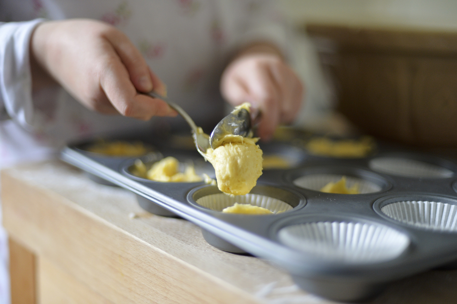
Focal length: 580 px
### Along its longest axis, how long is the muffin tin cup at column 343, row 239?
About 68mm

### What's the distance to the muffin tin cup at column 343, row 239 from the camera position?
About 300mm

